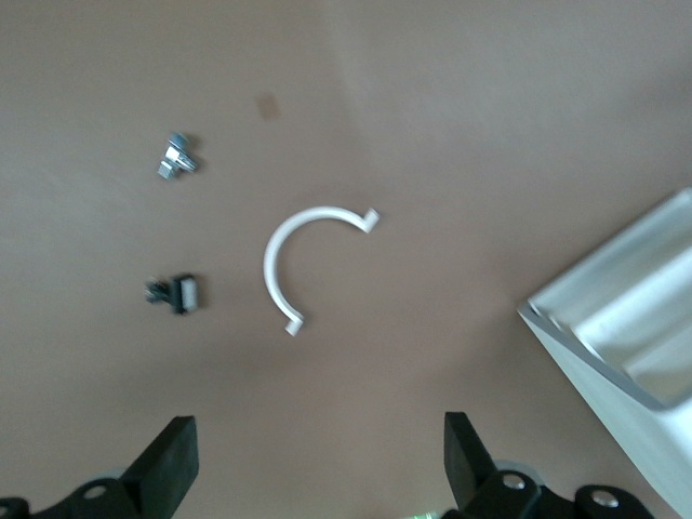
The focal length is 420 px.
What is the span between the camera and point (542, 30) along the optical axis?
0.513 m

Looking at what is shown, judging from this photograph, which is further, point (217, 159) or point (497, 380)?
point (497, 380)

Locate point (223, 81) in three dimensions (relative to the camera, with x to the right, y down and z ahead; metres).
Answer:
(-0.158, -0.228, 0.520)

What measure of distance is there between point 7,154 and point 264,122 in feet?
1.095

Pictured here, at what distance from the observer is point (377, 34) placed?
1.680 feet

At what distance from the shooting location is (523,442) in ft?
2.020

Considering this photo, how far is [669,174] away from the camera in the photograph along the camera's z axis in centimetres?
54.6

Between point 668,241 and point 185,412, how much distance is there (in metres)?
0.661

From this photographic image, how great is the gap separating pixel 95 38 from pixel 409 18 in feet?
1.264

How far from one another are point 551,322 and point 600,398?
0.098 m

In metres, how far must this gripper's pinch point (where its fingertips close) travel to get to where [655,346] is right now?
0.403

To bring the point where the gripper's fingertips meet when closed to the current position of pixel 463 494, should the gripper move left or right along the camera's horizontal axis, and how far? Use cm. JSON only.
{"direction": "right", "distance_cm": 4.4}

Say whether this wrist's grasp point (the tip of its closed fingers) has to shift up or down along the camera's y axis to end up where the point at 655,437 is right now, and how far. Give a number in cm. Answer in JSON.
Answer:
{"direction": "down", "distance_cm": 8.8}

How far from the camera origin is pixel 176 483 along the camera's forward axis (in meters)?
0.132

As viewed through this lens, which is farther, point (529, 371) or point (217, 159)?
point (529, 371)

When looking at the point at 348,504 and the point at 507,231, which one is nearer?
the point at 507,231

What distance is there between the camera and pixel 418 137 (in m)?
0.535

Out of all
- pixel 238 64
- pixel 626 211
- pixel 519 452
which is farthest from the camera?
pixel 519 452

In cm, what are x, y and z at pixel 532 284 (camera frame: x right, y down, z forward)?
(25.1, 2.8, 57.2)

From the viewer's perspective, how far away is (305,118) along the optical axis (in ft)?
1.738

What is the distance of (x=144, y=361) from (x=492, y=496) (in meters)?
0.591

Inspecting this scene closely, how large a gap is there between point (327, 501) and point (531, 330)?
0.395 metres

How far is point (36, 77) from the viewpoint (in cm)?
51.7

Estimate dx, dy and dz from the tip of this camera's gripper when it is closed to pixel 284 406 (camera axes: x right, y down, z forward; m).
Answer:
(-0.082, 0.142, 0.437)

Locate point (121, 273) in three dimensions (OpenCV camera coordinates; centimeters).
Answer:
(-30.8, 1.2, 56.4)

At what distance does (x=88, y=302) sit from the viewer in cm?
57.1

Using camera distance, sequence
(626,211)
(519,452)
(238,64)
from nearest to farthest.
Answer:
(238,64) < (626,211) < (519,452)
